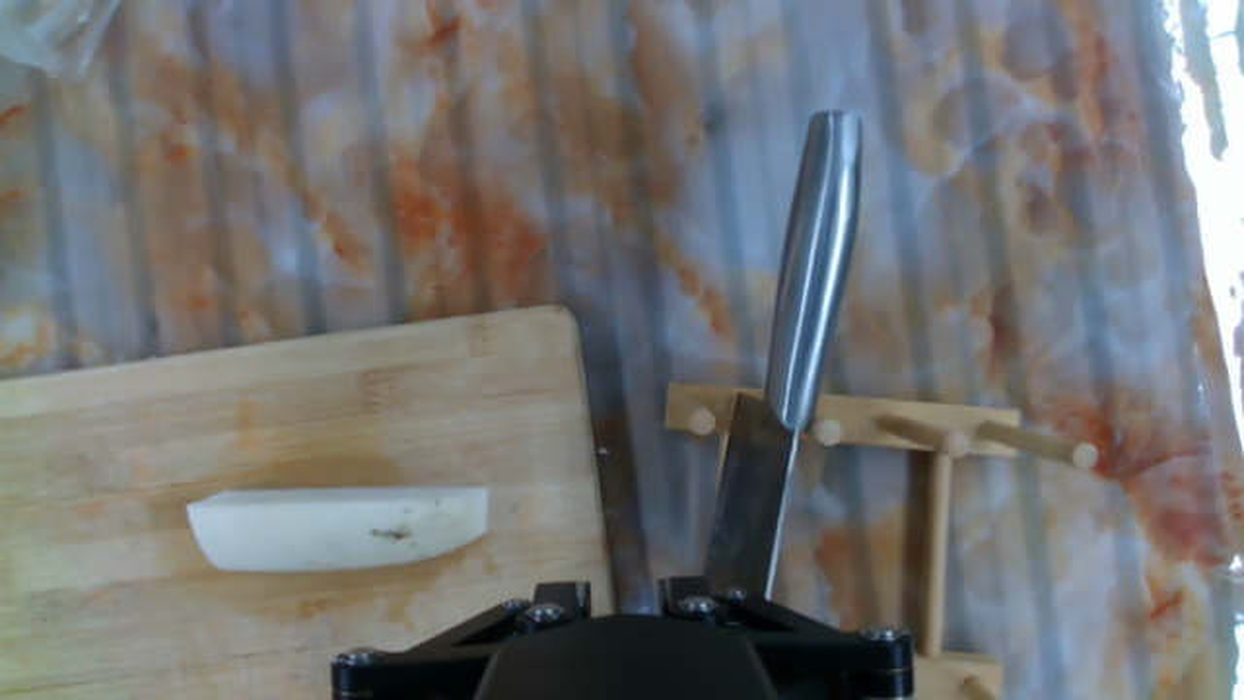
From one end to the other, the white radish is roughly 0.12 m.
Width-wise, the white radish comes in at 0.03 m.
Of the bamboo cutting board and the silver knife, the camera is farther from the bamboo cutting board.
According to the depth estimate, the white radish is 0.37 m from the camera.
